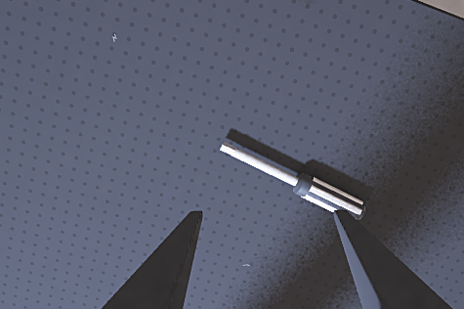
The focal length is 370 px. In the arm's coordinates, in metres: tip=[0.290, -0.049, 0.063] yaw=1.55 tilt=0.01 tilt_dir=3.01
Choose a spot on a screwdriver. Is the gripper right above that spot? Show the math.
Screwdriver: at (304, 185)
Where the gripper would land: (263, 137)
Offset right in the picture ≈ 0.031 m
Offset up in the picture ≈ -0.033 m
Picture right, in the arm's axes = (cos(yaw), sin(yaw)) = (cos(1.55), sin(1.55)) = (0.021, 1.000)
Picture up, in the arm's axes = (-sin(yaw), cos(yaw)) = (-1.000, 0.021)
Move = offset right × picture right + offset up × picture up = 0.031 × (0.021, 1.000) + (-0.033) × (-1.000, 0.021) = (0.034, 0.030) m
Goal = tip + move = (0.290, -0.049) + (0.034, 0.030) = (0.324, -0.019) m
Distance to move = √(0.034² + 0.030²) = 0.045 m
Lined up (within 0.02 m)? 0.045 ≥ 0.02, so no
